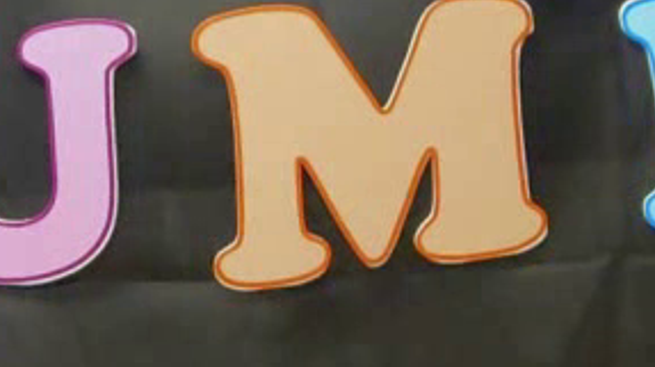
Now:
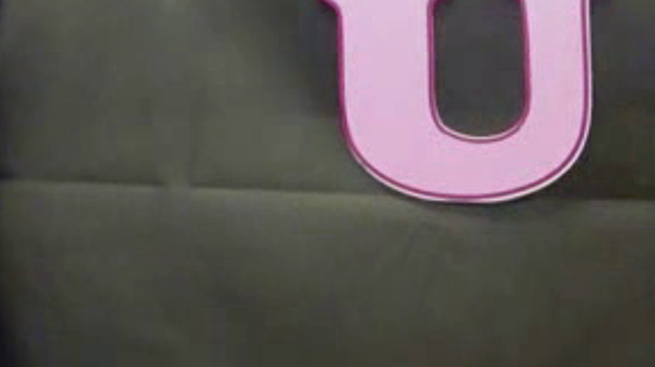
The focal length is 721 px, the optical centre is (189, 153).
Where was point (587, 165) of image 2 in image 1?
[122, 247]
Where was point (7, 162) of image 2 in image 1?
out of view
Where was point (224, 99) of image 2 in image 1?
out of view
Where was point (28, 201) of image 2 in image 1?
out of view
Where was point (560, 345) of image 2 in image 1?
out of view
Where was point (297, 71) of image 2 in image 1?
out of view
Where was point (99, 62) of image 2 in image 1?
out of view
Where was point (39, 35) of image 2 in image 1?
out of view
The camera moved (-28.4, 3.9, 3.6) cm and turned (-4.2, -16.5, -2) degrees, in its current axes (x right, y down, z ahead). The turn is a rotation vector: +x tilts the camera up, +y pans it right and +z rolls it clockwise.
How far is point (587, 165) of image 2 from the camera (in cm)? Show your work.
In image 1: (122, 247)
Lens distortion: too large to triangulate
Depth by eye ≈ 65.9 cm
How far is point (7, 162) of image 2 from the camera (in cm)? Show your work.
In image 1: out of view, so can't triangulate
Depth by eye ≈ 91.6 cm
